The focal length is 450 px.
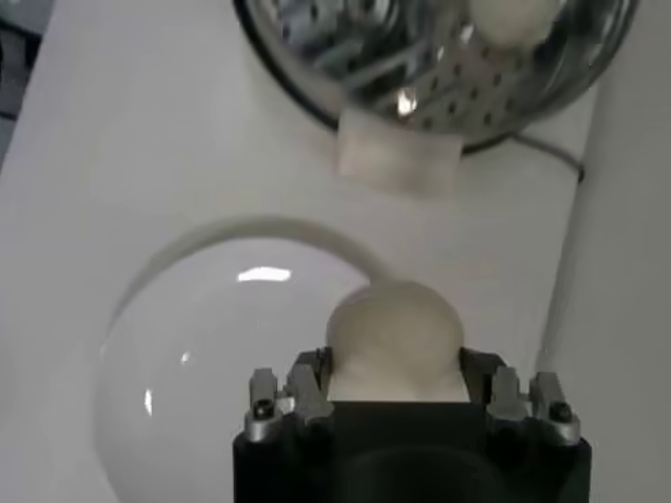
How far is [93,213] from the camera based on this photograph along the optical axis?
1.501ft

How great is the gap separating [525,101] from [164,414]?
1.422 feet

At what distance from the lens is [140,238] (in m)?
0.462

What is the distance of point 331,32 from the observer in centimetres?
34.4

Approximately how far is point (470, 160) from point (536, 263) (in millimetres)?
146

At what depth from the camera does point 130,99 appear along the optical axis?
1.536 ft

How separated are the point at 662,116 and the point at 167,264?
0.550m

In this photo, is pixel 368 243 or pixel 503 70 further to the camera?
pixel 368 243

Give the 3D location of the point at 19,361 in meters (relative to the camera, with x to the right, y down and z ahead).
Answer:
(-0.288, 0.101, 0.439)

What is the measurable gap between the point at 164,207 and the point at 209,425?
22.2cm

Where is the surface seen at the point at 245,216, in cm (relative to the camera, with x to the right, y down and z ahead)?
(-9.2, -3.6, 47.8)

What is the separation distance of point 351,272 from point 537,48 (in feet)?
0.865

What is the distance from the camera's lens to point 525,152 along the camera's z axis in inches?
20.74

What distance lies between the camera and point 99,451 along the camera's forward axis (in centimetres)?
42.9

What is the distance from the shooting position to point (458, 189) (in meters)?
0.513

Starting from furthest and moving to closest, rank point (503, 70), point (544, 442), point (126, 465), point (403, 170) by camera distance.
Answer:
1. point (126, 465)
2. point (503, 70)
3. point (403, 170)
4. point (544, 442)

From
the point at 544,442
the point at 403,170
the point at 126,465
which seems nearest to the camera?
the point at 544,442

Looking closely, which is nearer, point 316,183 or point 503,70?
point 503,70

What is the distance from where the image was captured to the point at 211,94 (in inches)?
18.88

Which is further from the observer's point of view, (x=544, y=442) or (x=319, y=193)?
(x=319, y=193)

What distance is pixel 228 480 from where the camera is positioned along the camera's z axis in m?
0.457

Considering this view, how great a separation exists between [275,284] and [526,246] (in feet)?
0.973

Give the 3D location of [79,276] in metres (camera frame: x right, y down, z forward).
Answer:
(-0.242, 0.024, 0.452)
